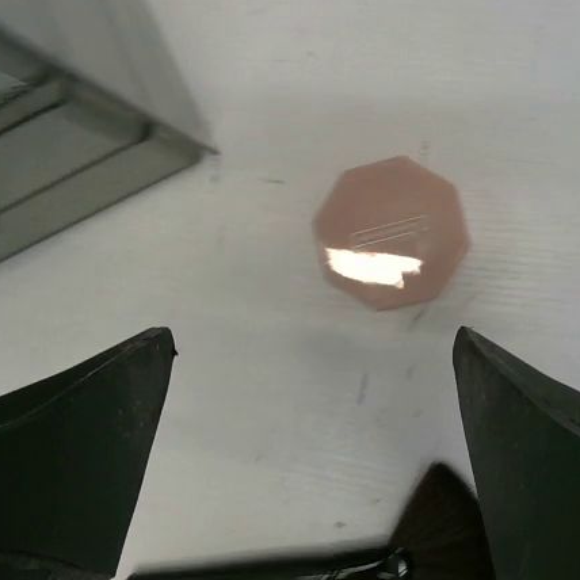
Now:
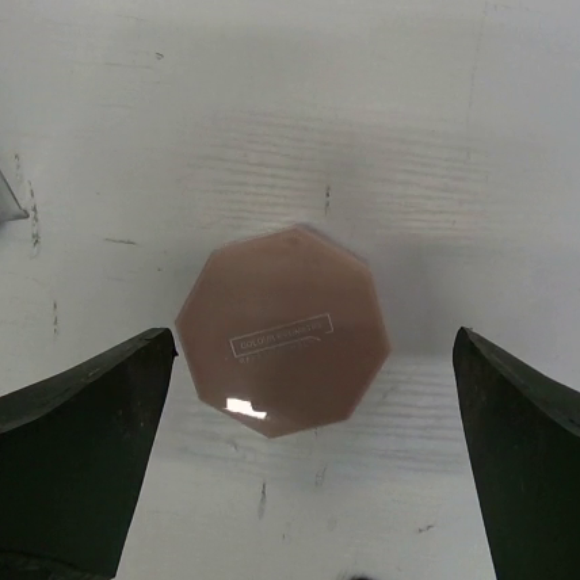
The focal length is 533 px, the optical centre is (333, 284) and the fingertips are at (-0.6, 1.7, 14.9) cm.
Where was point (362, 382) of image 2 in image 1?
[449, 269]
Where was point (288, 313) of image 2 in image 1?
[394, 214]
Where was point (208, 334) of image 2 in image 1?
[335, 229]
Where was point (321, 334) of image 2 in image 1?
[419, 230]
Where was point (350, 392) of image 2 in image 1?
[439, 277]
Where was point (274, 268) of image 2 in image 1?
[386, 182]
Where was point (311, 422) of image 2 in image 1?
[408, 299]
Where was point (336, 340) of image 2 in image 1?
[430, 236]
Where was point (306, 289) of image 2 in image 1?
[409, 197]
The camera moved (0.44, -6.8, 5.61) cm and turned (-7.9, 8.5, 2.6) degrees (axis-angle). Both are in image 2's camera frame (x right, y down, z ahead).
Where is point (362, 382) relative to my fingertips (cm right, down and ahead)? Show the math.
Same point in image 1: (449, 269)
Lens distortion: small
Corrected for the turn = (449, 269) rotated by (7.9, -8.5, -2.6) degrees = (367, 192)
Disparity in y = 192 - 382 = -190 px
Pixels from centre = 192 - 284 = -92 px
Depth = (focal length × move down - pixels from centre × move ahead) / disparity = (533 × (-6.8) - (-92) × 5.61) / (-190) = (-3624.4 - (-516.12)) / (-190) = -3108.28 / (-190) = 16.4 cm
Right of the camera = (x - centre x) × depth / focal length = (362 - 333) × 16.4 / 533 = 0.9 cm
Down from the camera = (y - centre y) × depth / focal length = (382 - 284) × 16.4 / 533 = 3.0 cm
Offset = (right, down, depth) - fingertips = (0.9, 3.0, 16.4) - (-0.6, 1.7, 14.9) = (1.5, 1.3, 1.5) cm
If I closed now, would that point be between the fingertips? no
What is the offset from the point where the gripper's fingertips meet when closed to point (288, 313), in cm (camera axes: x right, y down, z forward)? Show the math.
Same point in image 1: (394, 214)
Lens distortion: small
Corrected for the turn = (394, 214) rotated by (7.9, -8.5, -2.6) degrees = (310, 137)
Disparity in y = 137 - 313 = -176 px
Pixels from centre = 137 - 284 = -147 px
Depth = (focal length × move down - pixels from centre × move ahead) / disparity = (533 × (-6.8) - (-147) × 5.61) / (-176) = (-3624.4 - (-824.67)) / (-176) = -2799.73 / (-176) = 15.9 cm
Right of the camera = (x - centre x) × depth / focal length = (288 - 333) × 15.9 / 533 = -1.3 cm
Down from the camera = (y - centre y) × depth / focal length = (313 - 284) × 15.9 / 533 = 0.9 cm
Offset = (right, down, depth) - fingertips = (-1.3, 0.9, 15.9) - (-0.6, 1.7, 14.9) = (-0.7, -0.8, 1.0) cm
If I closed now, would that point be between the fingertips? maybe
